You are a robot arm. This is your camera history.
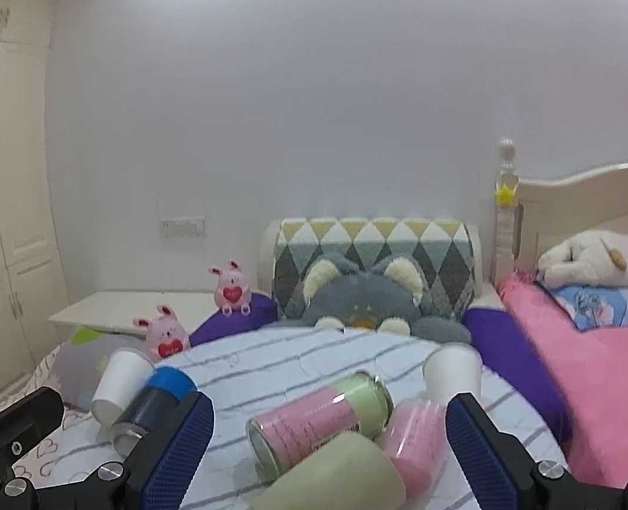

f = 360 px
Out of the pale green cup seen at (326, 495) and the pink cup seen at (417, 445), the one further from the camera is the pink cup.
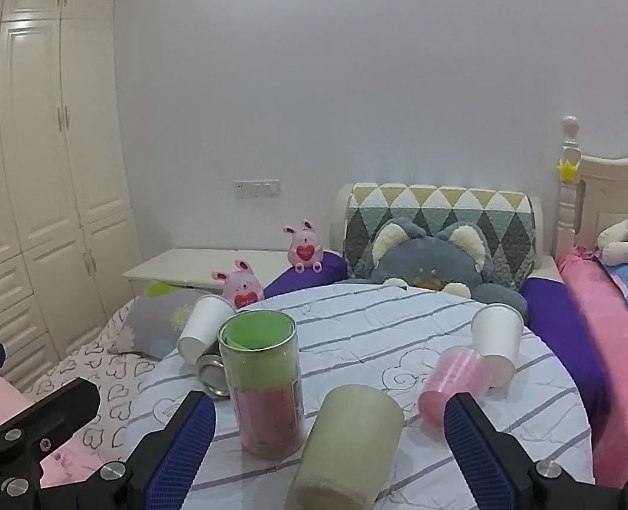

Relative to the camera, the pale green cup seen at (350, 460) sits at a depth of 236 millimetres.
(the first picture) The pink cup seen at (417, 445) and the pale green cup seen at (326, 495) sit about 92 millimetres from each other.
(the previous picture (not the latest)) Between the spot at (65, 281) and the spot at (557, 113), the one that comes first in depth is the spot at (557, 113).
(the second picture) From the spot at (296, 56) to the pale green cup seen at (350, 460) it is 1485 millimetres.
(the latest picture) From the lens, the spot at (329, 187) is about 1496 millimetres away.
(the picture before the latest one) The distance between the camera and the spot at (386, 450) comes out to 261 millimetres.
